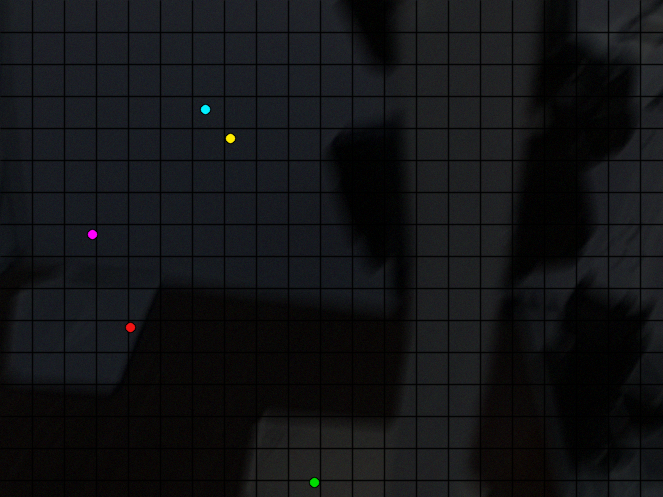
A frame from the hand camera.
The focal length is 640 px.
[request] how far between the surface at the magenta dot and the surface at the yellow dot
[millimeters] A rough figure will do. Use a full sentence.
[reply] A string stretched from the surface at the magenta dot to the surface at the yellow dot would measure 253 millimeters.
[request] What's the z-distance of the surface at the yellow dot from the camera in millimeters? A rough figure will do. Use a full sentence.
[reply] The range from the camera to the surface at the yellow dot is 788 millimeters.
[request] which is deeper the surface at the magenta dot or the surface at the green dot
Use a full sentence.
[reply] Of the surface at the magenta dot and the surface at the green dot, the camera is farther from the surface at the magenta dot.
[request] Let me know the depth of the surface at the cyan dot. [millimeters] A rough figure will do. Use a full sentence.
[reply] As far as I can tell, the surface at the cyan dot is 776 millimeters from the camera.
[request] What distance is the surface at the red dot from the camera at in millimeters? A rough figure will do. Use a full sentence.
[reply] The distance between the camera and the surface at the red dot comes out to 722 millimeters.
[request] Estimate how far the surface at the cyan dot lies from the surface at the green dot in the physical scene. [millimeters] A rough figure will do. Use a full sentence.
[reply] The straight-line distance between the surface at the green dot and the surface at the cyan dot is 467 millimeters.
